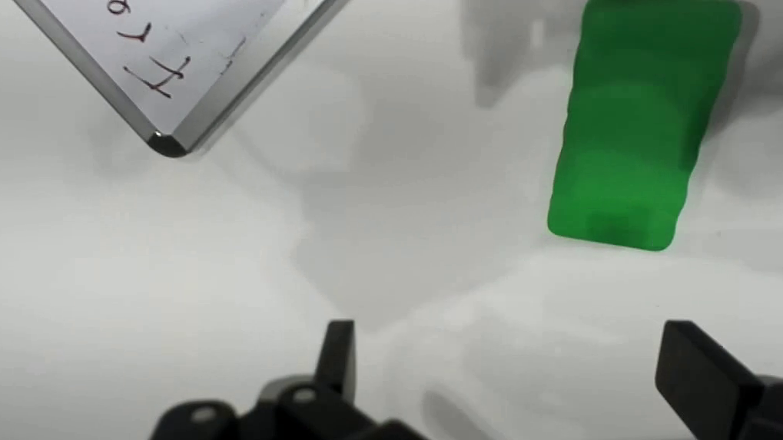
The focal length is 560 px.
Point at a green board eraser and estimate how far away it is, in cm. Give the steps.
Location: (656, 43)
Endpoints: (568, 104), (706, 128)
Size in the image = sqrt((706 - 568)^2 + (128 - 104)^2) = 140 px
Real size ≈ 5.4 cm
Distance from the camera = focal length * real size / size in the image = 560 * 5.4 / 140 = 21.6 cm
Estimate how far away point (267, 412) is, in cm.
11.6
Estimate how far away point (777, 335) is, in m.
0.28
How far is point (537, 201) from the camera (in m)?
0.28
